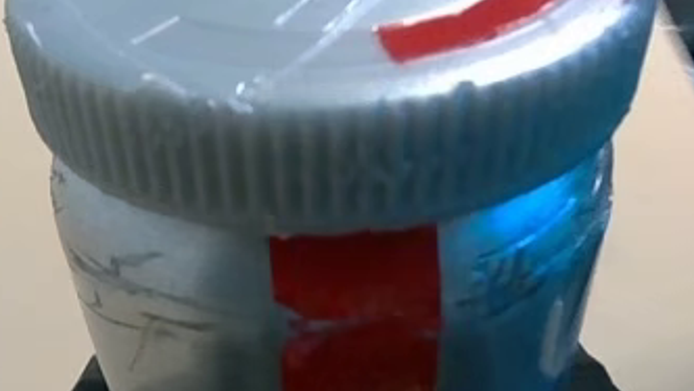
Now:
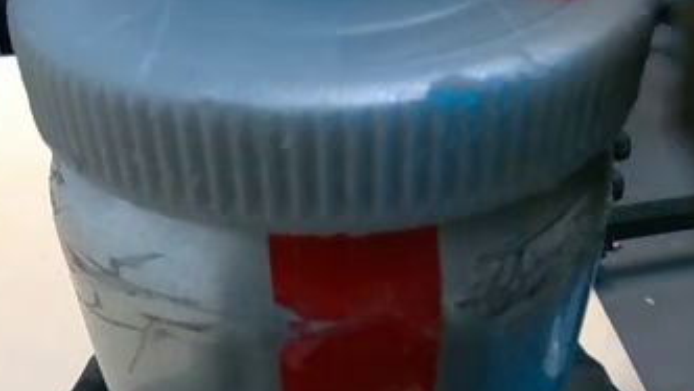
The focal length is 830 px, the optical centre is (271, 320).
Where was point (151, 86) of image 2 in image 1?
moved
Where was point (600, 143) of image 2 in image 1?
on the gripper
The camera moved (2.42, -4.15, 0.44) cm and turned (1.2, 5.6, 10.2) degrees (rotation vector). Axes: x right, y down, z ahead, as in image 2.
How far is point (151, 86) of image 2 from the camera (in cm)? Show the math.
In image 1: it moved, so can't triangulate
Estimated depth ≈ 6.3 cm
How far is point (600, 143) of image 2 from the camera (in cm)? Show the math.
In image 1: it moves with the camera, so can't triangulate
Estimated depth ≈ 7.0 cm
